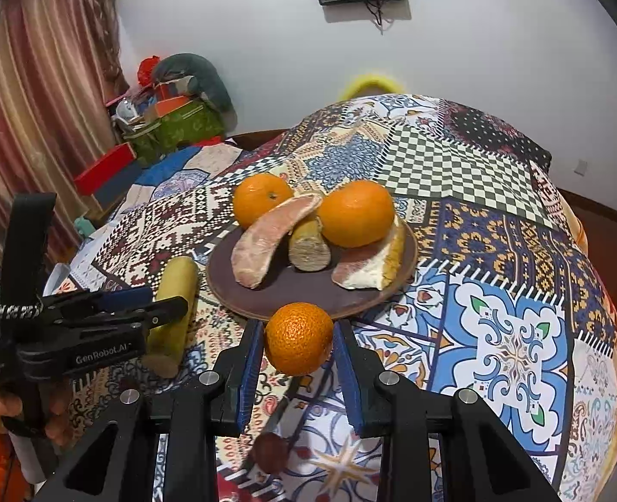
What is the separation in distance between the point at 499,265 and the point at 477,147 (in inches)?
11.89

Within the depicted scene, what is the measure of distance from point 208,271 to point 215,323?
0.048 m

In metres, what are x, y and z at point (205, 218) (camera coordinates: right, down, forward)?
(-0.131, -0.042, 0.321)

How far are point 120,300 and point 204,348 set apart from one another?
89 mm

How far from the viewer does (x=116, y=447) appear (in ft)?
0.122

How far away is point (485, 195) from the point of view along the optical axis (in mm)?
271

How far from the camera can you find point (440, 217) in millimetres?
260

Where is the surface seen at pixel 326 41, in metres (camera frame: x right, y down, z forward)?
(0.103, -1.044, 1.024)

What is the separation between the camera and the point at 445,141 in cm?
39.5

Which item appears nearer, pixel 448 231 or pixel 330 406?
pixel 330 406

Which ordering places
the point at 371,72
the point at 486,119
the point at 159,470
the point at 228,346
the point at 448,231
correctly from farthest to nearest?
1. the point at 371,72
2. the point at 486,119
3. the point at 448,231
4. the point at 228,346
5. the point at 159,470

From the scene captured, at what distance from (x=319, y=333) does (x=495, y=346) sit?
5.29 inches

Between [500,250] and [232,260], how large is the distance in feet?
0.840

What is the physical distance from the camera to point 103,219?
81.8cm

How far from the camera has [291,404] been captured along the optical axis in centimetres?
14.9

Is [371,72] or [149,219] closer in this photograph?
[149,219]

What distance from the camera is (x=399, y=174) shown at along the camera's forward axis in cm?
34.4

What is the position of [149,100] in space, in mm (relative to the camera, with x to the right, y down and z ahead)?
(-982, -970, 1263)

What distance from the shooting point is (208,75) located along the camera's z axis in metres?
1.240

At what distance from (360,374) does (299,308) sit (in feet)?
0.181

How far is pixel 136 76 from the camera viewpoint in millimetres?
1382

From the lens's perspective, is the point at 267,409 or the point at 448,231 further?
the point at 448,231

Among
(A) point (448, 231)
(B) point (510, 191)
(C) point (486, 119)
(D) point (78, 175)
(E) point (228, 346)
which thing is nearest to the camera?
(E) point (228, 346)
